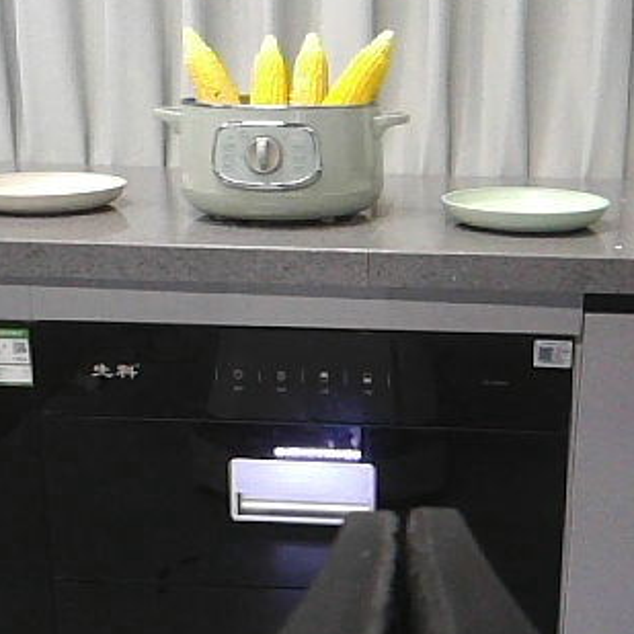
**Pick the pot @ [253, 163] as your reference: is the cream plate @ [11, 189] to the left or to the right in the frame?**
left

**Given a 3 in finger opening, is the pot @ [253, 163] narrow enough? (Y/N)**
N

